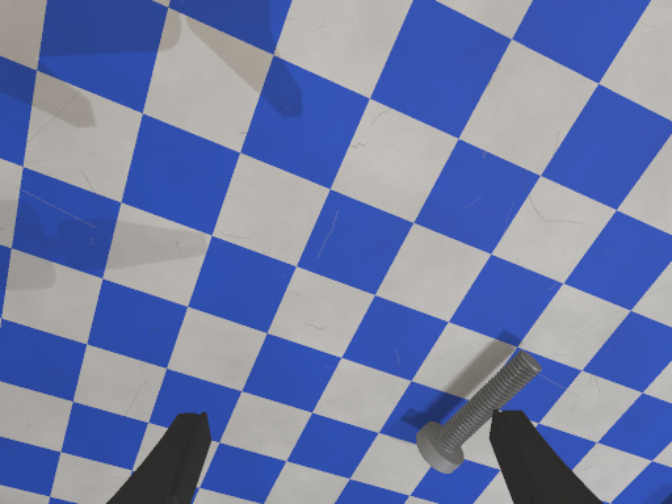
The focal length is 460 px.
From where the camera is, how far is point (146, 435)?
0.301m

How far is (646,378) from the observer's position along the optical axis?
28.9 centimetres

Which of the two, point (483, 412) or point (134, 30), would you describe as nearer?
point (134, 30)

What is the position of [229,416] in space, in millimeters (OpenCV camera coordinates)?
(-69, 106, 295)

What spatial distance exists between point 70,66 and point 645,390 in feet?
1.217

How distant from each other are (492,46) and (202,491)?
332mm

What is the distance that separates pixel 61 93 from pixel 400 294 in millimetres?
195

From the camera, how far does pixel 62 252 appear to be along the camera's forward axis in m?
0.243

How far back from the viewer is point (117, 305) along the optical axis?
25.8 centimetres

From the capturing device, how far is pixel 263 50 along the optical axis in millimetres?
203

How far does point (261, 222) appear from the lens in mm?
238

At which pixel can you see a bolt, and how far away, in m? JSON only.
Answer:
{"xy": [474, 414], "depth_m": 0.272}

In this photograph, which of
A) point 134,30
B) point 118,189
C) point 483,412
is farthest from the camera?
point 483,412

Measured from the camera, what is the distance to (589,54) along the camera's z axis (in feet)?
0.679

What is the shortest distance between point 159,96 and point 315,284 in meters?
0.122

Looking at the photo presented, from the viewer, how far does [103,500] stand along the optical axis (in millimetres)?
327

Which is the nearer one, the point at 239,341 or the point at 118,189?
the point at 118,189

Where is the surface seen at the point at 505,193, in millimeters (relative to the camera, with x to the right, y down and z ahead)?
(87, -30, 234)
